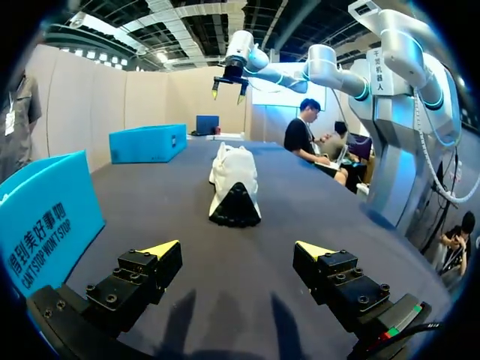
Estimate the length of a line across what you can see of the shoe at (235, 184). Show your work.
True size ≈ 12.8 cm
Edge pixels: (235, 148), (235, 226)
Size in the image = 226 − 148 = 78 px
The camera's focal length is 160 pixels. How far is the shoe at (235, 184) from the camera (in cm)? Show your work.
Distance = focal length × true size / size in the image = 160 × 12.8 / 78 = 26.3 cm
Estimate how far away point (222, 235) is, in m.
0.24
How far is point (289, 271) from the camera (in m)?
0.18
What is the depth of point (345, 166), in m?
1.83
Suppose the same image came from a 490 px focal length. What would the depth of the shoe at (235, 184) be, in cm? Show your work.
Distance = focal length × true size / size in the image = 490 × 12.8 / 78 = 80.4 cm
